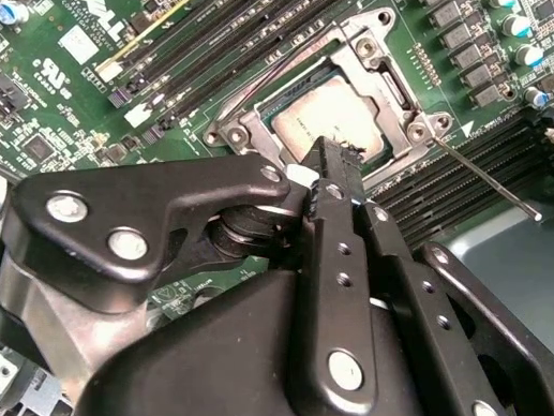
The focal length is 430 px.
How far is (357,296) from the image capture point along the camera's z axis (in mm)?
83

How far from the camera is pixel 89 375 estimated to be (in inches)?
2.49

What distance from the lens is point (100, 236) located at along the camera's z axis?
72 millimetres

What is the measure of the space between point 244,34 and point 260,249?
10.4cm

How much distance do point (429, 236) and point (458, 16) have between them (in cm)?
11.0

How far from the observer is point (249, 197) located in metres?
0.107

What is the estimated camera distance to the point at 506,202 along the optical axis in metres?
0.214

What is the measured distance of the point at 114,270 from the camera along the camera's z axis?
6.8 centimetres

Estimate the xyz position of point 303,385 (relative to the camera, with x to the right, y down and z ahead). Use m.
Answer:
(0.004, 0.026, 0.063)

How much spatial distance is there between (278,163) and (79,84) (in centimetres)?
9.8

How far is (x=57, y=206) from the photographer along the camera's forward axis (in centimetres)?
7.4

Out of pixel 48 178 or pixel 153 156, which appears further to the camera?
pixel 153 156

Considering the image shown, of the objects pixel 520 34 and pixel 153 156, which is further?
pixel 153 156

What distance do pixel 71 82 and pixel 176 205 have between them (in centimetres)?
14.1

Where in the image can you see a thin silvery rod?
[490,182]

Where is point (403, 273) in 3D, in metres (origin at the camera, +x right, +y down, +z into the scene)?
(0.029, 0.015, 0.096)

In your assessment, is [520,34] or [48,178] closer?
[48,178]

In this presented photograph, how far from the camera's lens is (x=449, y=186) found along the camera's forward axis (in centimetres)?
20.8
